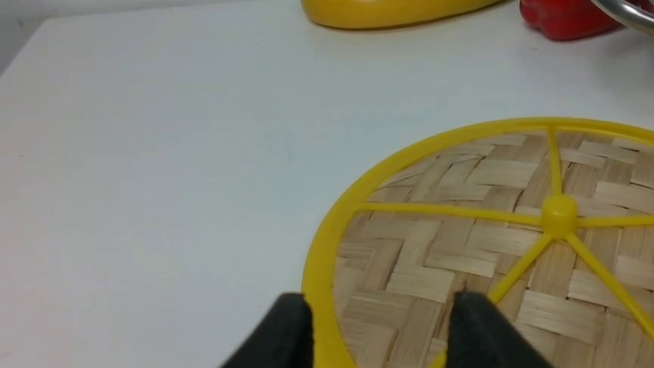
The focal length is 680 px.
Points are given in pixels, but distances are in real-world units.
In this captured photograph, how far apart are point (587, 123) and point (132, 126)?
0.305 meters

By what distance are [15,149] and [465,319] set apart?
1.477 feet

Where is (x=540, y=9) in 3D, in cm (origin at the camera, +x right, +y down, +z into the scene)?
(15.4, -12.6, 48.6)

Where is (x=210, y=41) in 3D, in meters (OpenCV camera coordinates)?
(-0.097, -0.119, 0.576)

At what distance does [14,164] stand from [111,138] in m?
0.064

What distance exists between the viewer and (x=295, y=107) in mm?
478

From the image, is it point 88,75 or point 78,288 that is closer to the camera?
point 78,288

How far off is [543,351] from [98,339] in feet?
0.679

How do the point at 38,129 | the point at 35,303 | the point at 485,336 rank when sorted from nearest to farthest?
the point at 485,336 → the point at 35,303 → the point at 38,129

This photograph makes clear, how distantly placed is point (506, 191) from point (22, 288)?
0.855ft

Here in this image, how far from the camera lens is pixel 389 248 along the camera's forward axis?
13.52 inches

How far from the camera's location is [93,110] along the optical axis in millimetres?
514

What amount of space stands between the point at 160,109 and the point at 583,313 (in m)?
0.332

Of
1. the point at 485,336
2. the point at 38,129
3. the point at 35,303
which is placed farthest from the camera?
the point at 38,129

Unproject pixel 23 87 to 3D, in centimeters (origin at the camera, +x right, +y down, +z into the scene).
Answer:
(-23.9, -7.7, 55.7)

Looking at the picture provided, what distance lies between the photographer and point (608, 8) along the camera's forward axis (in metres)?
0.359

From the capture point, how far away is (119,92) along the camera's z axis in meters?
0.529

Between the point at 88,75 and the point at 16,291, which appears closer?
the point at 16,291

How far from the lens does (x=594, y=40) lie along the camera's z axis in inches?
19.54

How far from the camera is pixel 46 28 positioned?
0.641 meters

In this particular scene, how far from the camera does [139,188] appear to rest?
428 millimetres

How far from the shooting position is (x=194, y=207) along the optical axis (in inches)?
16.04

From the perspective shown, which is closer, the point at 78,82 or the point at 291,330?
the point at 291,330
